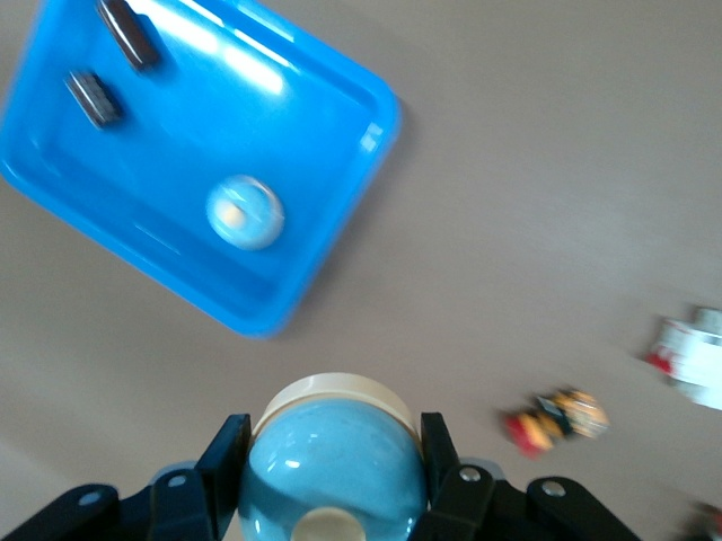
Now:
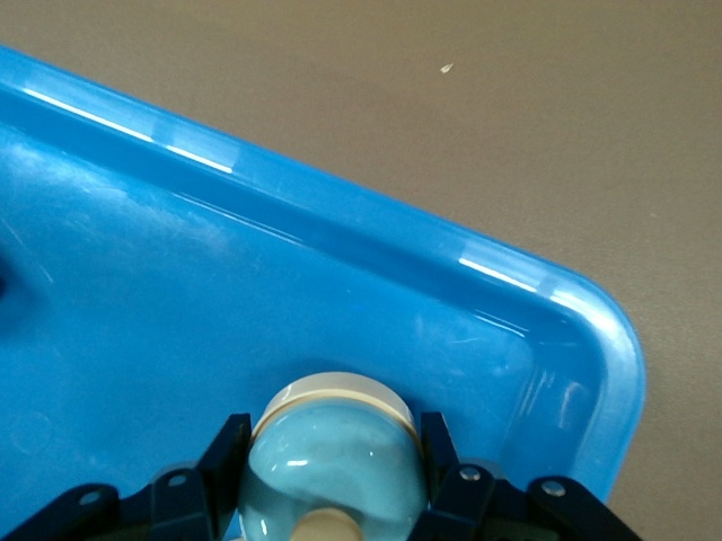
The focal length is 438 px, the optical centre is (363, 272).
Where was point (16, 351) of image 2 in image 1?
[166, 84]
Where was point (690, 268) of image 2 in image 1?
[447, 88]
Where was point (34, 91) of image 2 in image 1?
out of view
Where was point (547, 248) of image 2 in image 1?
[387, 70]
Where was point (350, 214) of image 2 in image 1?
[298, 36]
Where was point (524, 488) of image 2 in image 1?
on the gripper
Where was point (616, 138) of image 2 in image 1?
[427, 22]
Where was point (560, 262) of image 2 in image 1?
[392, 77]
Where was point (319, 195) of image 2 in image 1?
[288, 27]
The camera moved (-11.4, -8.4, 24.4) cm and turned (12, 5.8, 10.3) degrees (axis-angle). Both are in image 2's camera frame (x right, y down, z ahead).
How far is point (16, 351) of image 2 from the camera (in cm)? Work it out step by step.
Match in image 1: (166, 84)
Lens distortion: small
With the camera's turn undone = (166, 84) rotated by (-12, -5.8, -10.3) degrees = (101, 219)
Parallax in y = 219 − 351 = -132 px
Pixels from centre = 219 − 272 = -53 px
Depth = (focal length × move down − pixels from centre × move ahead) / parallax = (438 × (-8.4) − (-53) × 24.4) / (-132) = (-3679.2 − (-1293.2)) / (-132) = -2386 / (-132) = 18.1 cm
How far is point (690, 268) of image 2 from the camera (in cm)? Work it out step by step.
Match in image 1: (447, 88)
Lens distortion: small
With the camera's turn undone = (447, 88) rotated by (-12, -5.8, -10.3) degrees = (374, 182)
Parallax in x = 374 − 690 = -316 px
Pixels from centre = 374 − 363 = 11 px
Depth = (focal length × move right − pixels from centre × move ahead) / parallax = (438 × (-11.4) − 11 × 24.4) / (-316) = (-4993.2 − 268.4) / (-316) = -5261.6 / (-316) = 16.7 cm
